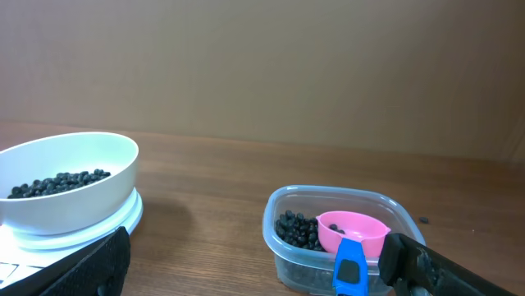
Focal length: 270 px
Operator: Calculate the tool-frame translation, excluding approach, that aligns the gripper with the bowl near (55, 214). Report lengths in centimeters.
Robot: left 20.5cm, down 9.8cm
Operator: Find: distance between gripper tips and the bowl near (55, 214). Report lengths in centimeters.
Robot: 26.6cm
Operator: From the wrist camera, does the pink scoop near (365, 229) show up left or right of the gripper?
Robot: right
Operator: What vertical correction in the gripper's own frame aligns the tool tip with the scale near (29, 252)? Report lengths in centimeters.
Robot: down 15.0cm
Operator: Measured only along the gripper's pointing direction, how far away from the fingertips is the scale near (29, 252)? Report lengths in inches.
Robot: 5.5in
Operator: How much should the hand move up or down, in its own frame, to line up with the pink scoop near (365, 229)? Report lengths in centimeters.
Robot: down 14.9cm
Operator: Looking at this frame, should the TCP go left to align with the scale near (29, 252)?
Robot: yes
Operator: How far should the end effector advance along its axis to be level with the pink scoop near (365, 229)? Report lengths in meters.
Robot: 0.176m
